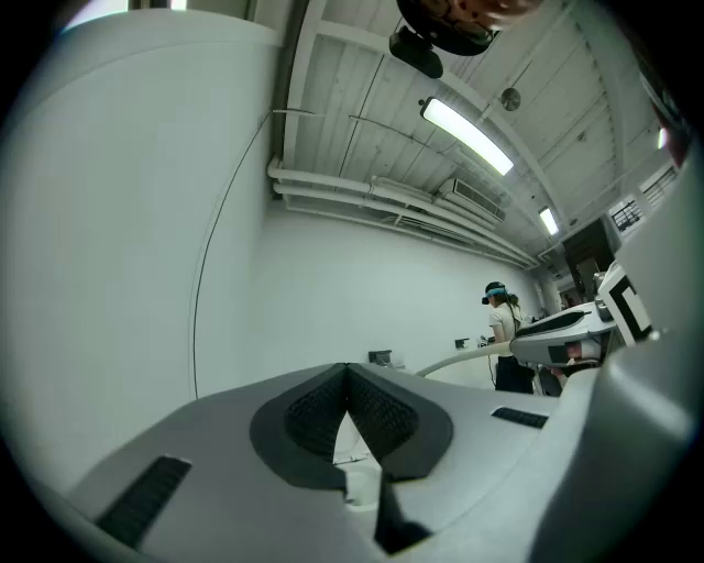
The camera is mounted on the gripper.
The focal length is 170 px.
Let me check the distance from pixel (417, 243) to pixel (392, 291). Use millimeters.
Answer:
918 mm
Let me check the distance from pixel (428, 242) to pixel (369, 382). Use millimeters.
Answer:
2519 mm
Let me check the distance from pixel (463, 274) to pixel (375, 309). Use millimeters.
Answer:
1680 mm
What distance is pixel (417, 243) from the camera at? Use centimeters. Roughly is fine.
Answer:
215 cm
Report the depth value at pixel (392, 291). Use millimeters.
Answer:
1689 mm
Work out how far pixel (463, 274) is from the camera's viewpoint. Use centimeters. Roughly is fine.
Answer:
225 cm
